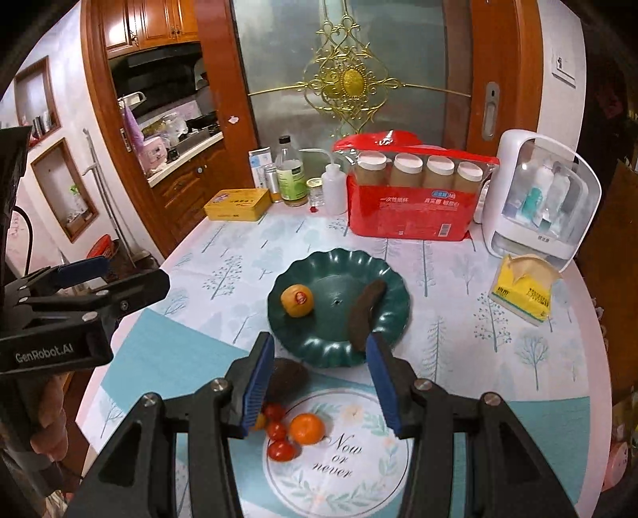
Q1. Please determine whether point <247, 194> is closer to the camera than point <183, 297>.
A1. no

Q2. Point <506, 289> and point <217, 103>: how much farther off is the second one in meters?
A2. Close to 0.208 meters.

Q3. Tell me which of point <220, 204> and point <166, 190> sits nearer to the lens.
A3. Point <220, 204> is the nearer one.

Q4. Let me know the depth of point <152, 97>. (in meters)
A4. The camera is 1.168 meters from point <152, 97>.

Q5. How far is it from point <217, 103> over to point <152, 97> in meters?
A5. Straight line: 1.450 meters.

